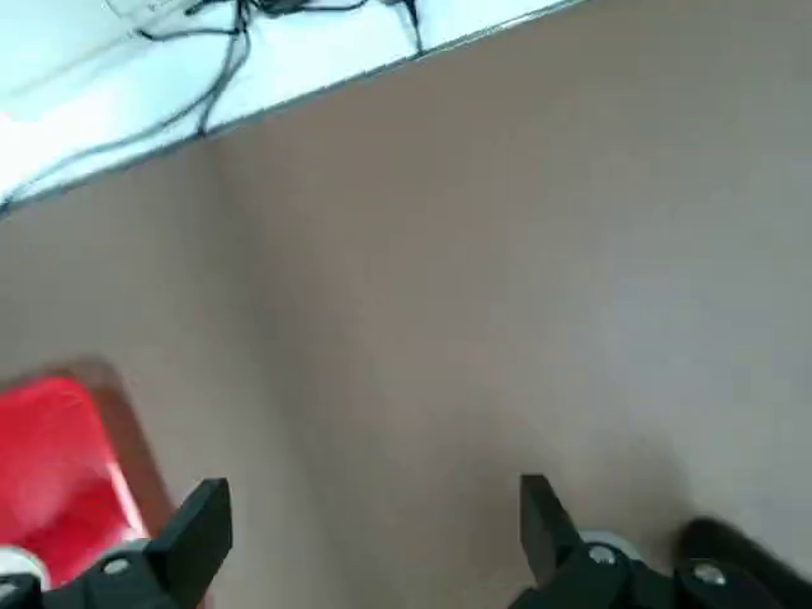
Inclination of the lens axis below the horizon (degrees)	87
